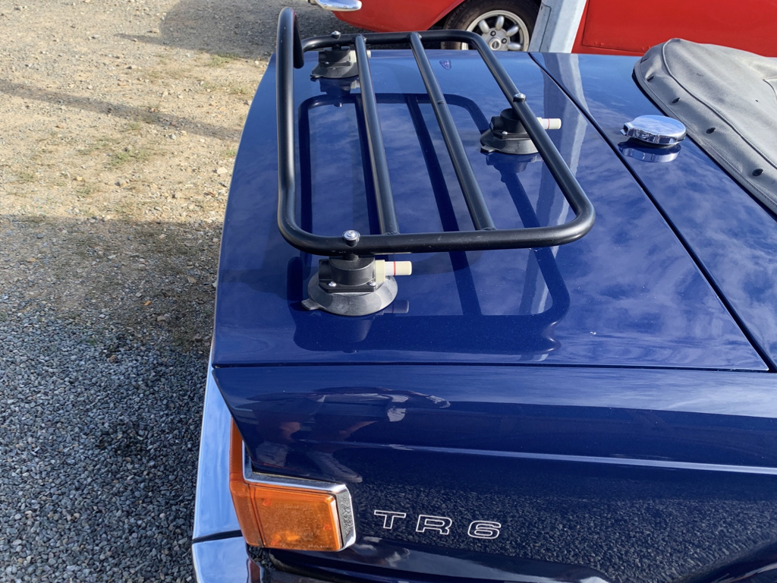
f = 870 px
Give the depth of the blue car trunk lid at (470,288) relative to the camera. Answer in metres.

0.936 metres

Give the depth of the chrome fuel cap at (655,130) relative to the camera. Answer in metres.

1.157 metres

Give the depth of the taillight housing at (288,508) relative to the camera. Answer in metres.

0.889 metres

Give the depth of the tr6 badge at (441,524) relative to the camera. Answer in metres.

0.919 metres

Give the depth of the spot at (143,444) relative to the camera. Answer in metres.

1.578 metres

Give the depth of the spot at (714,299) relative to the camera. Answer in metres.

0.926 metres

